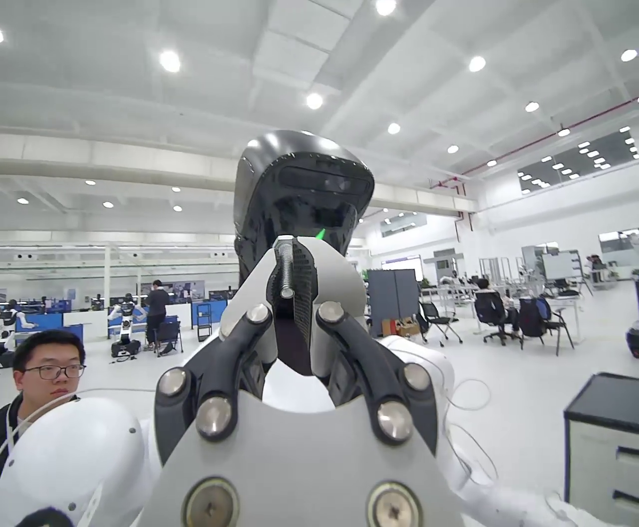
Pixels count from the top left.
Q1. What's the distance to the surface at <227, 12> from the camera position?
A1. 2.694 meters

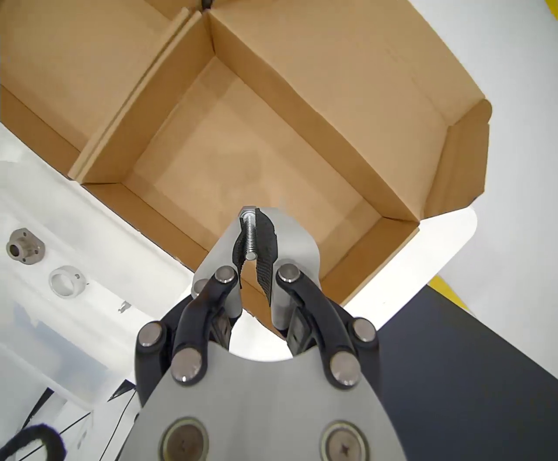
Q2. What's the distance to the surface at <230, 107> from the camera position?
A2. 0.261 meters

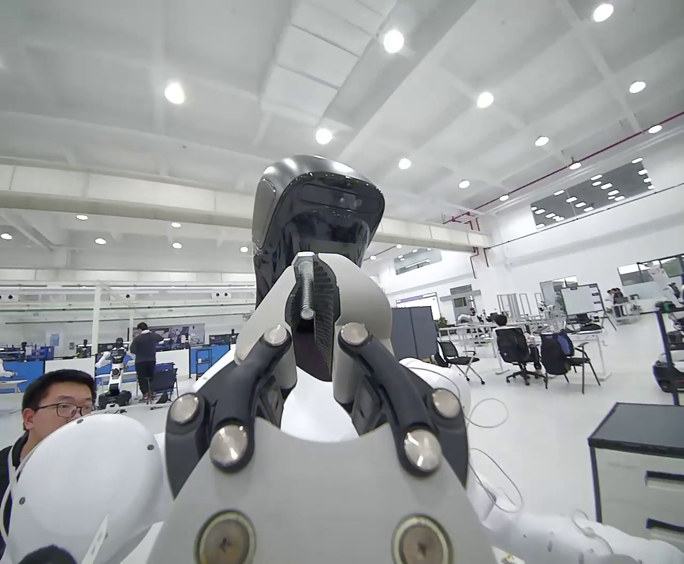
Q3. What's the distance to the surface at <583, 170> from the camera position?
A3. 4.981 meters

